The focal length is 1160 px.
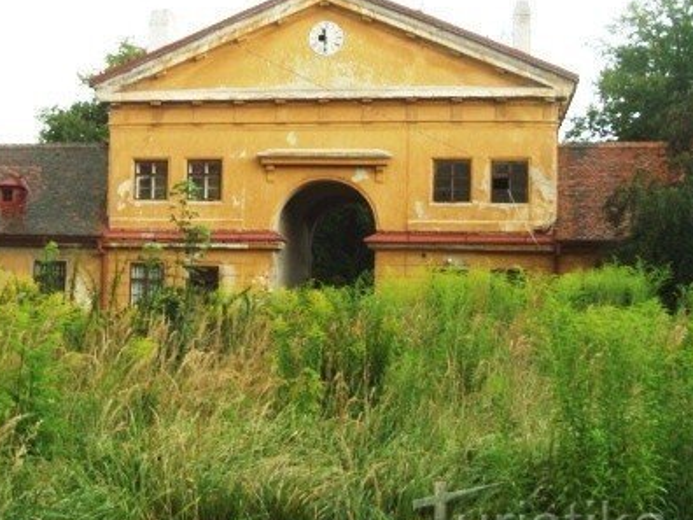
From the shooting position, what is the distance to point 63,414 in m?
6.53

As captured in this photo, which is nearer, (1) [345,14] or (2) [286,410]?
(2) [286,410]

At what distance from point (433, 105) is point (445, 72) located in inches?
37.6

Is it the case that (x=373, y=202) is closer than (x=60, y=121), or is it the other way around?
(x=373, y=202)

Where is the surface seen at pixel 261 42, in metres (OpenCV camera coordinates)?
(-2.36, -6.04, 32.12)

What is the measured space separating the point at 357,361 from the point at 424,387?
2.12 feet

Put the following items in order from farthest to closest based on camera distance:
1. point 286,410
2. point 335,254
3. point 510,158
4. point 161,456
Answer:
point 335,254 → point 510,158 → point 286,410 → point 161,456

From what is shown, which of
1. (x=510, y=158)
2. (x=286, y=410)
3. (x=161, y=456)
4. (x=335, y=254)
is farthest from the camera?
(x=335, y=254)

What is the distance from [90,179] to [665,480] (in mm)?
30355

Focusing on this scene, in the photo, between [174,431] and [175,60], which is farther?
[175,60]

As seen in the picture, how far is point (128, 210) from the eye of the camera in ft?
107

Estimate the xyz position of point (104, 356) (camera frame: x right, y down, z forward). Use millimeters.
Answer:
(-1639, 652, 7802)

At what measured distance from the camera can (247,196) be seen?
32.2 meters

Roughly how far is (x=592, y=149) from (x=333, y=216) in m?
13.4

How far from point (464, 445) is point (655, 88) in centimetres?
3967

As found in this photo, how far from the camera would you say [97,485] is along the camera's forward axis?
228 inches

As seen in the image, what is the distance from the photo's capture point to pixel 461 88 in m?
31.3

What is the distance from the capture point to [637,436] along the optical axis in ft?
19.0

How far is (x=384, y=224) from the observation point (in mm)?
31646

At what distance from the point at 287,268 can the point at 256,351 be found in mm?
25174

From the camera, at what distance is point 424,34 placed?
103ft

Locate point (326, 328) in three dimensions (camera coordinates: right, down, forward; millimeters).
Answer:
(-153, 514, 8785)

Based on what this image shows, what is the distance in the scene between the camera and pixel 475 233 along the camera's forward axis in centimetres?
3109
